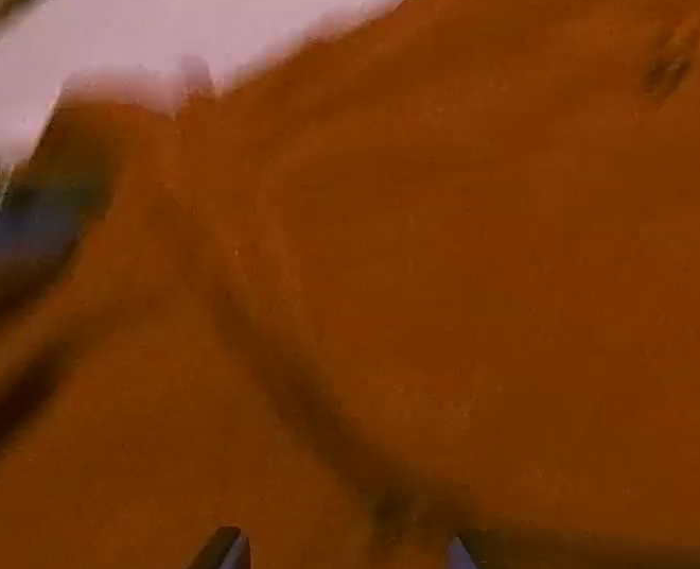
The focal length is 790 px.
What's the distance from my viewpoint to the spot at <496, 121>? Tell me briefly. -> 0.250m or so.
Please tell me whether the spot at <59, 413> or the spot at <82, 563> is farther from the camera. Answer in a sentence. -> The spot at <59, 413>, it's more distant.
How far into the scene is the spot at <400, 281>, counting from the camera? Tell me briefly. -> Depth: 0.217m.
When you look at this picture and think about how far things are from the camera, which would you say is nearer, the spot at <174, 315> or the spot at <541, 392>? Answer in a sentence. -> The closer one is the spot at <541, 392>.
